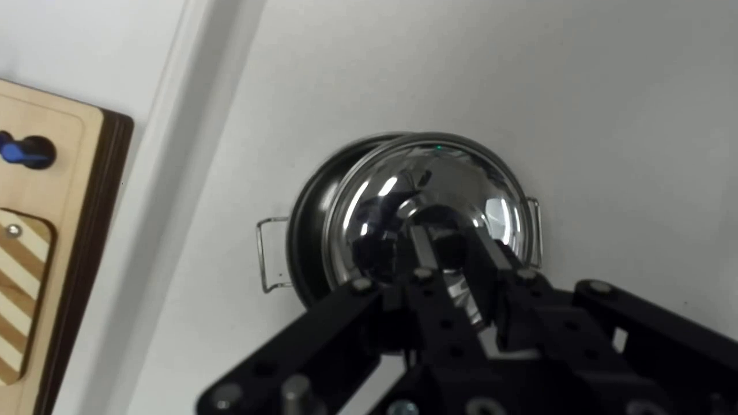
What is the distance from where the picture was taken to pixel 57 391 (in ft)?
0.758

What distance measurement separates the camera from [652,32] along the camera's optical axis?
219 mm

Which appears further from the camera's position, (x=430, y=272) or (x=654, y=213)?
(x=654, y=213)

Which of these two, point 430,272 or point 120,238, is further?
point 120,238

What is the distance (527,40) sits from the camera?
0.219 metres

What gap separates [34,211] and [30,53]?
0.281ft

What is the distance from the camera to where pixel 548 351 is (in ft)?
0.318

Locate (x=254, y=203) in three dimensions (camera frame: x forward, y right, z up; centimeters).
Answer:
(22.6, -6.1, 0.3)

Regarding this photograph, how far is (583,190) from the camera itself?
8.91 inches

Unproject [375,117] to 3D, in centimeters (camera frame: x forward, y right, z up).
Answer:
(22.2, 0.3, 4.8)

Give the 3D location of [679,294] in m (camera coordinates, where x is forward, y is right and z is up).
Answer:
(0.233, 0.170, -0.047)

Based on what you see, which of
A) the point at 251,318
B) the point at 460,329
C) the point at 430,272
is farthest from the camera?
the point at 251,318

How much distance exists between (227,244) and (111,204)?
0.212ft

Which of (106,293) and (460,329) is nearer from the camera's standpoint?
(460,329)

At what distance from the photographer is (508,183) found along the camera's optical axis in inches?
7.43

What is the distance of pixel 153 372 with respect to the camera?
23.5 cm

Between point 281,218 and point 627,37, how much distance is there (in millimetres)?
203

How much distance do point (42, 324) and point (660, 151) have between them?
1.094 ft

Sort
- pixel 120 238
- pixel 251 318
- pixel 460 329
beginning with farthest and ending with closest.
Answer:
pixel 251 318, pixel 120 238, pixel 460 329

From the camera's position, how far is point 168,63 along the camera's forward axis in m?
0.205

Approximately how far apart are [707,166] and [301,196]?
0.215 meters

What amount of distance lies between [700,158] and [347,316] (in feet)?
0.735

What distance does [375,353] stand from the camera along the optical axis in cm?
12.0
